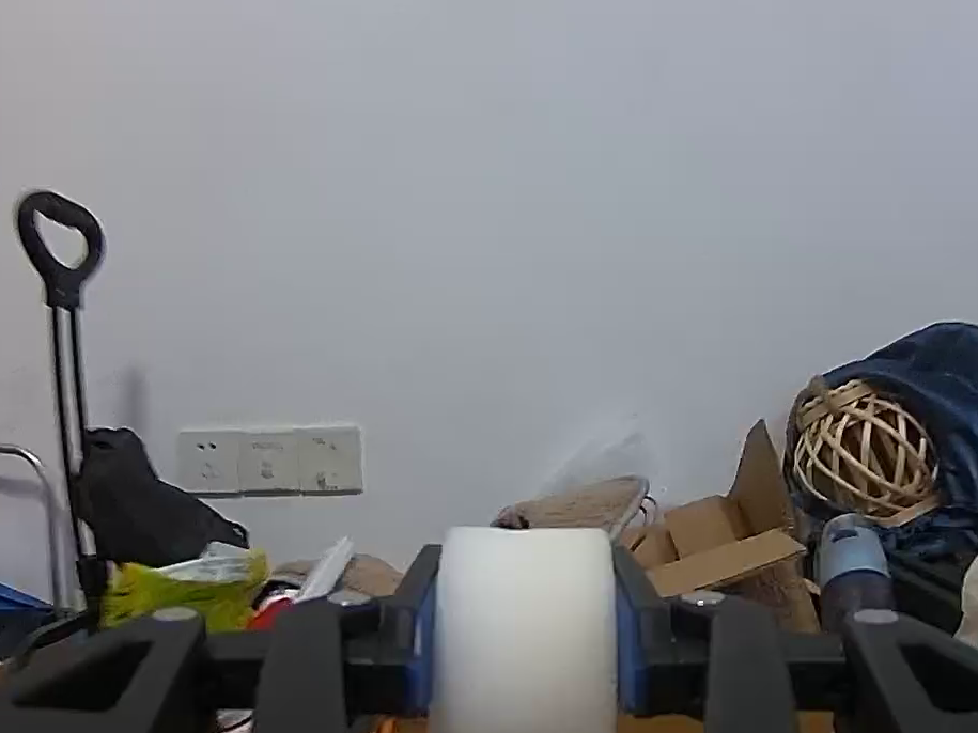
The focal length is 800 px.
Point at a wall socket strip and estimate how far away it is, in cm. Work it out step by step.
Position in the image: (214, 457)
Opposite edges: (269, 429), (270, 495)
Size in pixels = sqrt((270 - 269)^2 + (495 - 429)^2) = 66 px
Real size: about 9.0 cm
Depth = focal length * real size / size in pixels = 800 * 9.0 / 66 = 109.1 cm
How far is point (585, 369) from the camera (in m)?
1.066
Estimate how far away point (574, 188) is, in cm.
107.7
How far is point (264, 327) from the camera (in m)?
1.041
